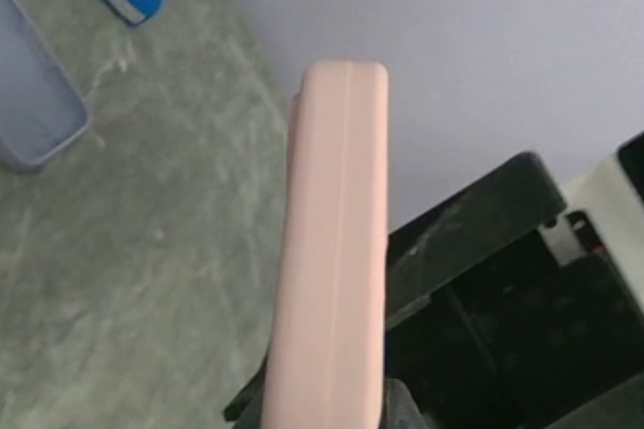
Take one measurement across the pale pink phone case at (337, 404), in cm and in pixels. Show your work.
Real size: about 1.3 cm
Edges: (263, 403), (381, 406)
Apparent size = sqrt((381 - 263)^2 + (406 - 403)^2) = 118 px
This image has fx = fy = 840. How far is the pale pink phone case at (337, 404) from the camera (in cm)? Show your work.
Distance = focal length * real size / apparent size = 840 * 1.3 / 118 = 9.3 cm
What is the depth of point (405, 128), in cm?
79.1
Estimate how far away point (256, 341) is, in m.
0.591
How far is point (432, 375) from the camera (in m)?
0.290
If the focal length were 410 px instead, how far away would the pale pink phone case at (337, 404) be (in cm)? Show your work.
Distance = focal length * real size / apparent size = 410 * 1.3 / 118 = 4.5 cm
